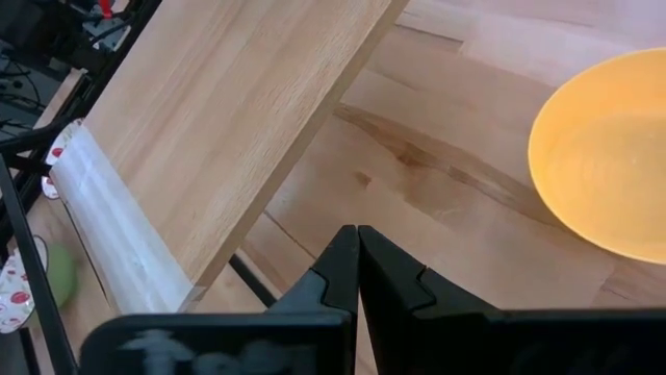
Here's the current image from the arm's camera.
**Turning the camera which way, right or left, would succeed in moving the wooden board near (230,82) toward the centre of the frame?**
Left.

**If one arm comes in from the left edge of the photo and another from the right, which arm is farther from the yellow bowl near (597,136), left or right?**
Left.

